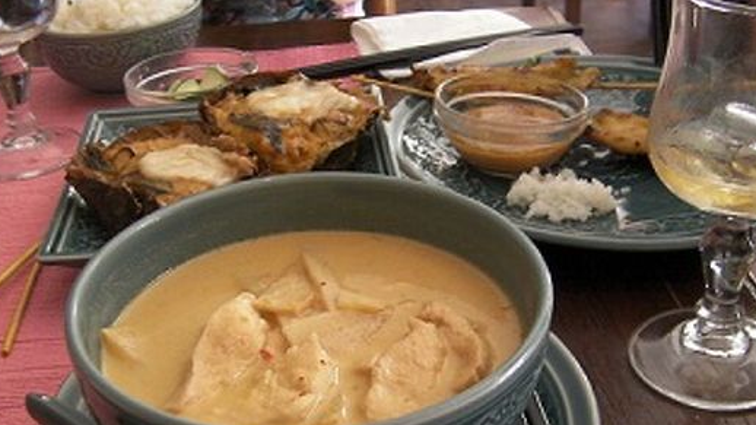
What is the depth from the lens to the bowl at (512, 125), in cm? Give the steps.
Edges: (433, 112), (586, 124)
Real span across the line of sight ≈ 8.4 cm
Span in the image = √((586 − 433)² + (124 − 112)²) = 153 px
Focal length ≈ 1040 px
Depth = focal length × real span ÷ span in the image = 1040 × 8.4 ÷ 153 = 57.1 cm
